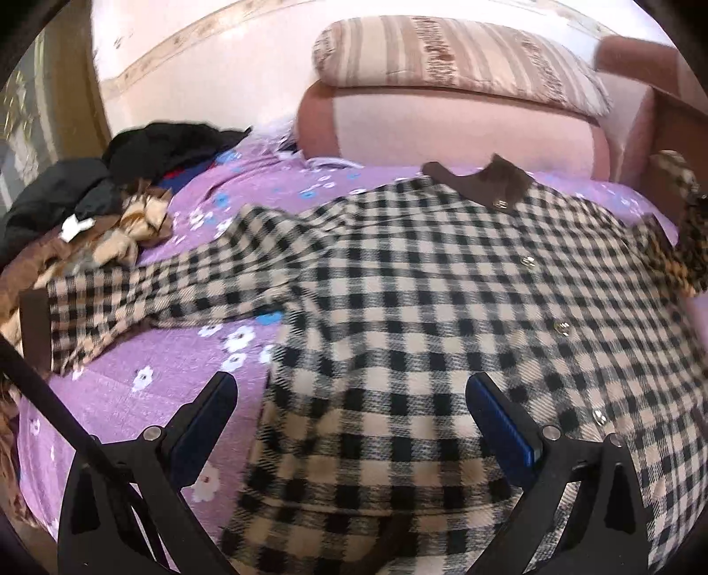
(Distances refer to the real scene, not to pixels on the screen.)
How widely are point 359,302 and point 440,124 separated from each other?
1.568ft

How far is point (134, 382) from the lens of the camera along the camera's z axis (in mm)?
185

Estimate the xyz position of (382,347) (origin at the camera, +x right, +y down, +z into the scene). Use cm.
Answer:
(2.1, 3.6, 18.9)

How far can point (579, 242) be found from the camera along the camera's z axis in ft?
0.85

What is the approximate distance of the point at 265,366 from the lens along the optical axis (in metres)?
0.20

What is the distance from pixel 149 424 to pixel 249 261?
187 millimetres

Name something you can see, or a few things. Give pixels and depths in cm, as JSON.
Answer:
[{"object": "pink headboard", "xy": [465, 128], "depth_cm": 46.6}, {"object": "checked coat", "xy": [442, 309], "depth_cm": 21.1}]

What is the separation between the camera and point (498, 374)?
16.4 cm

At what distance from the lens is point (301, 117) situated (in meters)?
0.53

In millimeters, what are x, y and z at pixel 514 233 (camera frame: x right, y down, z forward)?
(192, -75, 278)

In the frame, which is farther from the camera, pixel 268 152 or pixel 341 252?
pixel 268 152

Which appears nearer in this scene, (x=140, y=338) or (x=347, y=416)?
(x=347, y=416)

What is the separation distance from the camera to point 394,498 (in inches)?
4.45

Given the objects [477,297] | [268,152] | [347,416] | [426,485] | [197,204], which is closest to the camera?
[426,485]

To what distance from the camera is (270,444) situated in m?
0.14

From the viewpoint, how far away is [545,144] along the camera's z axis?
0.44m

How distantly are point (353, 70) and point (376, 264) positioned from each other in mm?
464

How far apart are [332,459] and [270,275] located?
162 mm
